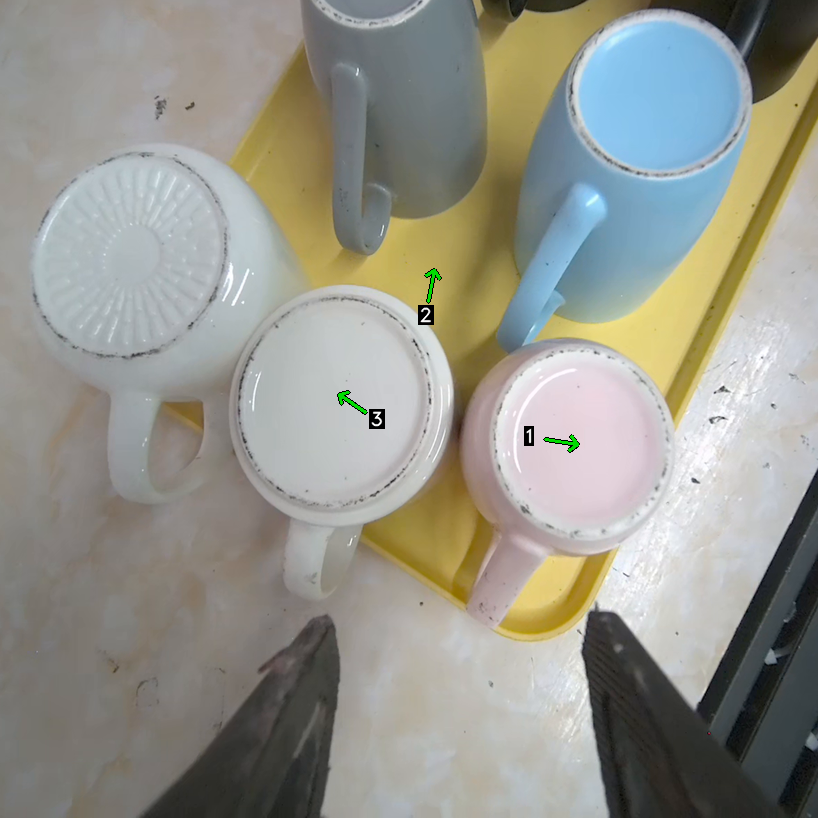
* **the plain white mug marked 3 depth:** 16.5 centimeters
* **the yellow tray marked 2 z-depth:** 25.4 centimeters
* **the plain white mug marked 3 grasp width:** 7.8 centimeters
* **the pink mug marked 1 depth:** 13.4 centimeters
